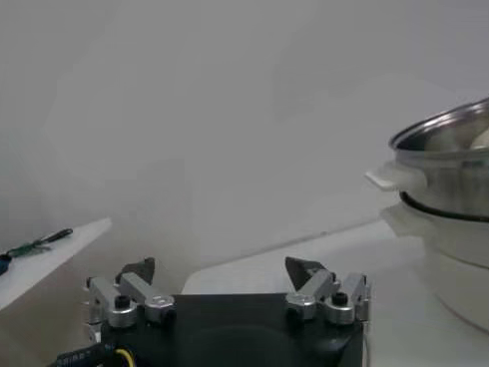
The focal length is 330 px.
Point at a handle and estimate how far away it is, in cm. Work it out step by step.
Pixel: (394, 176)
Edge pixels: (365, 176), (425, 176)
Size in pixels = 425 − 365 = 60 px
True size ≈ 7.3 cm
Distance = focal length × true size ÷ size in pixels = 330 × 7.3 ÷ 60 = 40.1 cm
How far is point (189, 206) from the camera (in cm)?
78.6
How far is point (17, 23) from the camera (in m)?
0.761
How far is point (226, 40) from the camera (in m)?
0.695
